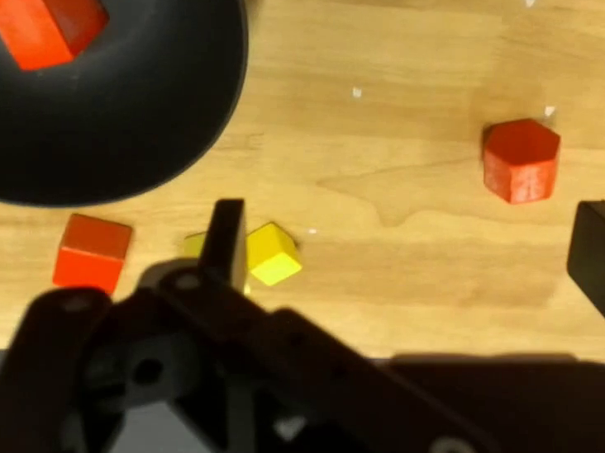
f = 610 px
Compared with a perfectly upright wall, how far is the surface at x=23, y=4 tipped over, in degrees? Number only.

88

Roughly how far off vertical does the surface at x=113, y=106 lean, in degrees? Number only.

32

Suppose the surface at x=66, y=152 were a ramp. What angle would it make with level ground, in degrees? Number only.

75

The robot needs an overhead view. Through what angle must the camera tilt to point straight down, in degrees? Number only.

48

